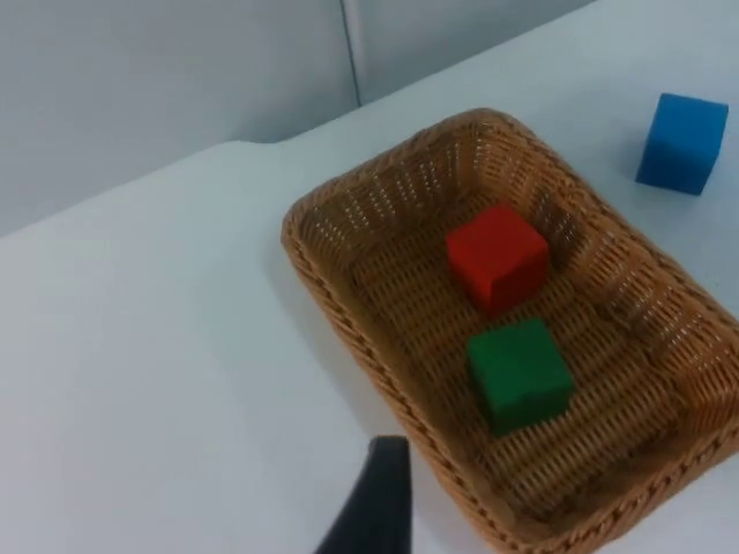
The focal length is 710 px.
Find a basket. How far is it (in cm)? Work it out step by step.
Position in the image: (648, 343)
Opposite edges: (407, 140), (657, 503)
Size in the image = √((657 − 407)² + (503 − 140)²) = 441 px
True size ≈ 29.0 cm
Depth = focal length × true size ÷ size in the image = 710 × 29.0 ÷ 441 = 46.7 cm
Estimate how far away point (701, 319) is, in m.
0.42
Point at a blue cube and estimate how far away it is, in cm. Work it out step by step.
Position in the image: (686, 133)
Opposite edges: (671, 188), (694, 98)
Size in the image = √((694 − 671)² + (188 − 98)²) = 93 px
True size ≈ 6.6 cm
Depth = focal length × true size ÷ size in the image = 710 × 6.6 ÷ 93 = 50.4 cm
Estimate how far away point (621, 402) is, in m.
0.45
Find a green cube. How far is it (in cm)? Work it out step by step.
Position in the image: (522, 377)
Opposite edges: (504, 327), (537, 423)
Size in the image = √((537 − 504)² + (423 − 327)²) = 102 px
True size ≈ 6.5 cm
Depth = focal length × true size ÷ size in the image = 710 × 6.5 ÷ 102 = 45.2 cm
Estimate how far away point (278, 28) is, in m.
0.56
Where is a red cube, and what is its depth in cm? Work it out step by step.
Position in the image: (499, 254)
Opposite edges: (473, 220), (528, 296)
Size in the image = √((528 − 473)² + (296 − 220)²) = 94 px
True size ≈ 6.7 cm
Depth = focal length × true size ÷ size in the image = 710 × 6.7 ÷ 94 = 50.6 cm
